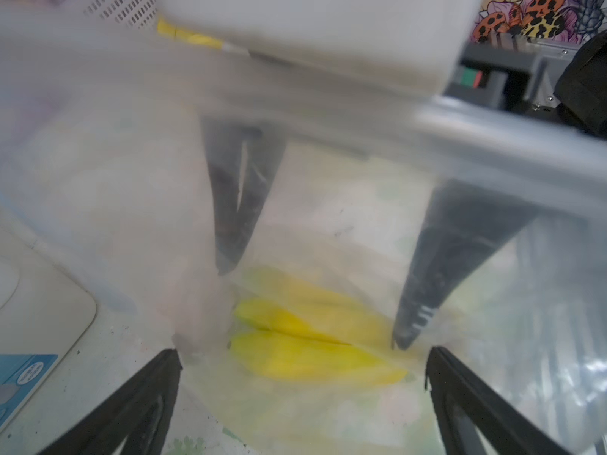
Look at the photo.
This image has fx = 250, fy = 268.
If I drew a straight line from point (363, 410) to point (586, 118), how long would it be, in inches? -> About 15.3in.
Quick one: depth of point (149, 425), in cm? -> About 8.4cm.
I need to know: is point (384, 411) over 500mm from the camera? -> No.
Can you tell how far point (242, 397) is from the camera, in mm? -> About 248mm.
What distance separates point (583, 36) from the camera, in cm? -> About 47.9cm.
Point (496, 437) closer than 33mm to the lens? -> No.
